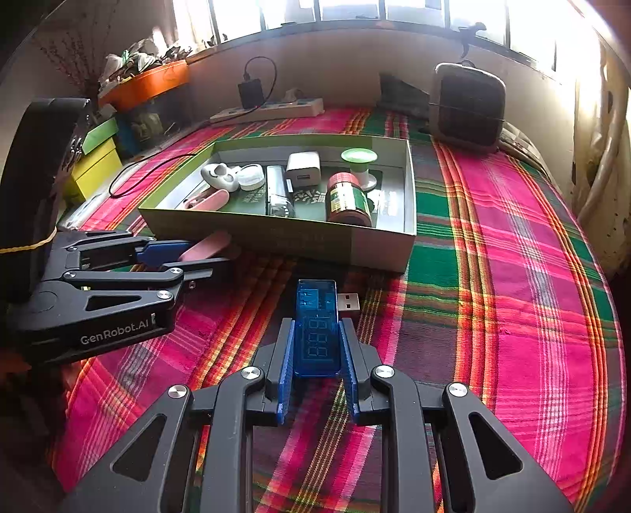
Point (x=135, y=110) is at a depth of 16 inches.
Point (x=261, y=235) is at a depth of 6 inches.
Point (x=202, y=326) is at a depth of 6 inches.
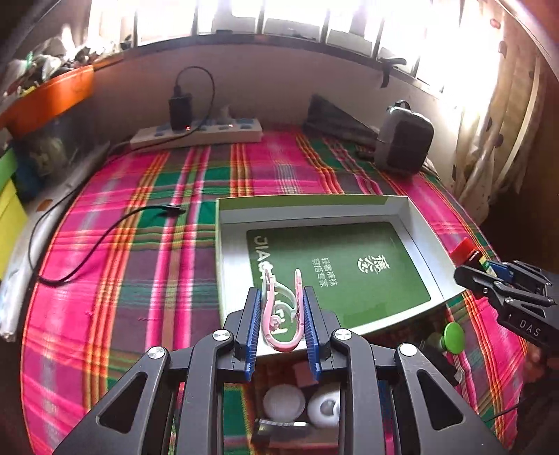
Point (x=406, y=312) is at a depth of 7 inches.
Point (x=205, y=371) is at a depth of 2 inches.
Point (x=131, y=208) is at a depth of 9 inches.
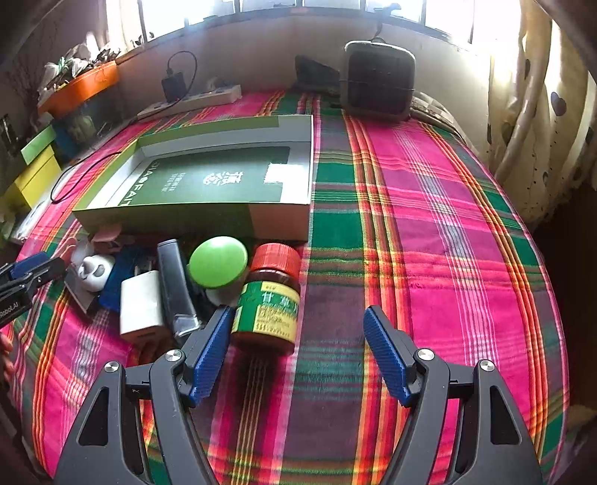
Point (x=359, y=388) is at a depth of 4 inches.
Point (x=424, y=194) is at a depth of 8 inches.
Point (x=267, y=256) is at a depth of 5 inches.
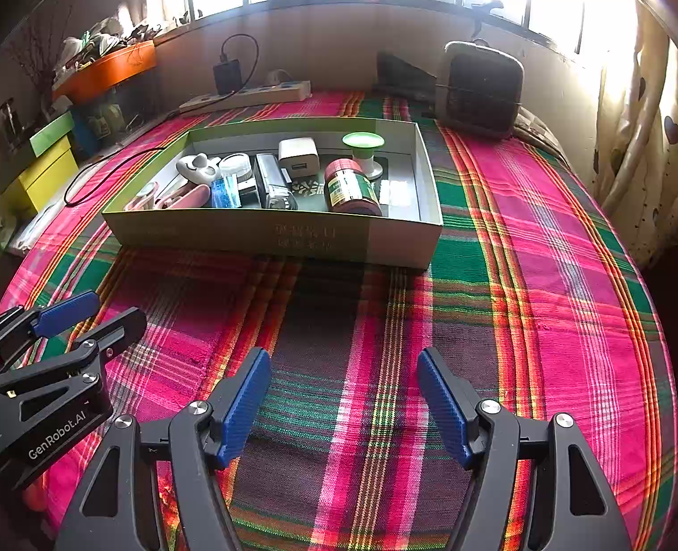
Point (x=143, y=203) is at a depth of 7 inches.
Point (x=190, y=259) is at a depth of 6 inches.
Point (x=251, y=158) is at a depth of 10 inches.
